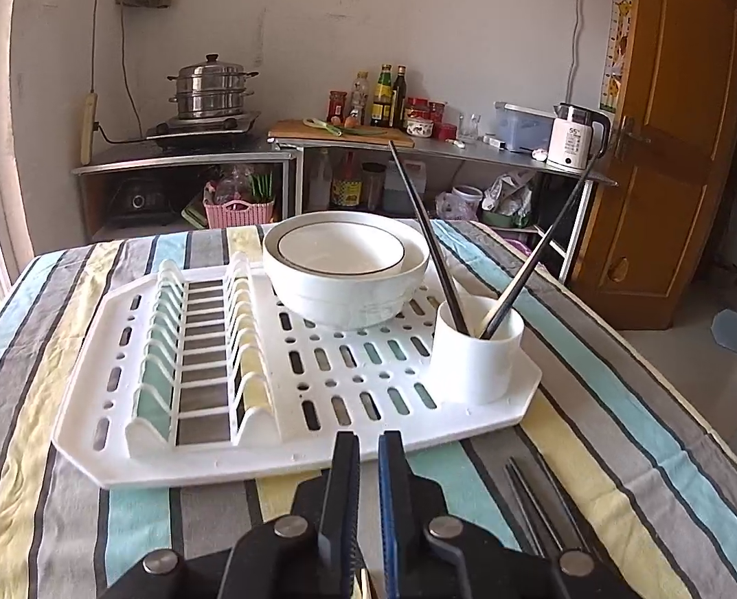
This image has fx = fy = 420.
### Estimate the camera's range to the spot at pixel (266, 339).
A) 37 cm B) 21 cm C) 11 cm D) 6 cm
A) 37 cm

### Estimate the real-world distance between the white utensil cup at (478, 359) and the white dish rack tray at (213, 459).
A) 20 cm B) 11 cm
A) 20 cm

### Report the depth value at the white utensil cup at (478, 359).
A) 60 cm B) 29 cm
B) 29 cm

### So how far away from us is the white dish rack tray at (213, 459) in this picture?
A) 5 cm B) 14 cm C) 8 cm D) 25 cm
D) 25 cm

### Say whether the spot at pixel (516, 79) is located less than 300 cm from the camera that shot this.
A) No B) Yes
B) Yes

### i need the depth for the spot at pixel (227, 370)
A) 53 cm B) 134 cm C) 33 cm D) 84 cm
C) 33 cm

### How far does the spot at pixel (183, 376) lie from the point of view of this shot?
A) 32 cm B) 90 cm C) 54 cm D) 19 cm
A) 32 cm

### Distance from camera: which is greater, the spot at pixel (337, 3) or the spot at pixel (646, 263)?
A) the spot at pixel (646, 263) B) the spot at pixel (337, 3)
A) the spot at pixel (646, 263)

